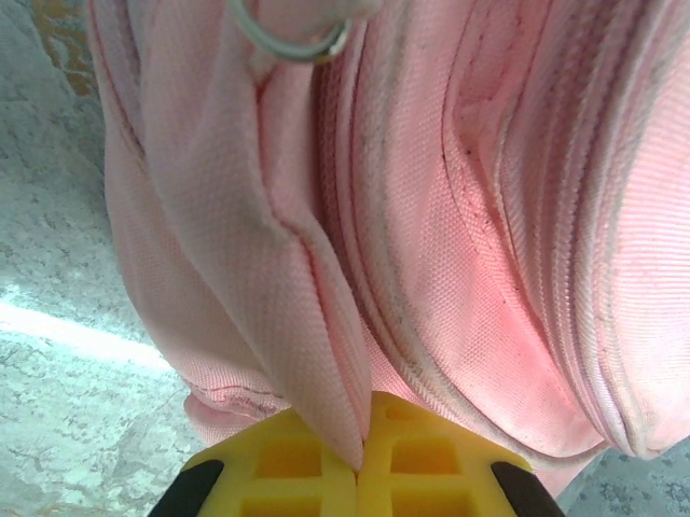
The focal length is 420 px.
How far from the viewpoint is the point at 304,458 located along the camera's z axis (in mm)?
72

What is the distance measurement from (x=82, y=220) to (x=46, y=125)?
0.081ft

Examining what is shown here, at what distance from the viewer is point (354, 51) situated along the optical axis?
0.062m

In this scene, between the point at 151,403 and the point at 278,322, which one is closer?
the point at 278,322

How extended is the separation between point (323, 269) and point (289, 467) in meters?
0.035

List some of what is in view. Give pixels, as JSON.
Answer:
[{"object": "metal ring", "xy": [286, 41]}]

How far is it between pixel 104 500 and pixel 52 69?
0.140 metres

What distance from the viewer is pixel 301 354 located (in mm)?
62

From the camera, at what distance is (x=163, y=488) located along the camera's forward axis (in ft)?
0.531

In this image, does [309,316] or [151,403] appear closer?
[309,316]

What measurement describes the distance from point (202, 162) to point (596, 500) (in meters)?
0.808

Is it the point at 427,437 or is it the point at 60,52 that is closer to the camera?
the point at 427,437

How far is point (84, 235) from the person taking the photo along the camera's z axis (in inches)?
4.48

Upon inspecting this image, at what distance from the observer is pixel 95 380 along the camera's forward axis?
13.0cm

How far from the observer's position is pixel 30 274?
110 mm

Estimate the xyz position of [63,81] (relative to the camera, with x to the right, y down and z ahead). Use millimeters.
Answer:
(-68, -42, 99)

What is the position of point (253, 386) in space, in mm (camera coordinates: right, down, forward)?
(-22, 29, 97)

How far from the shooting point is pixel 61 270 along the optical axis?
11.4 cm
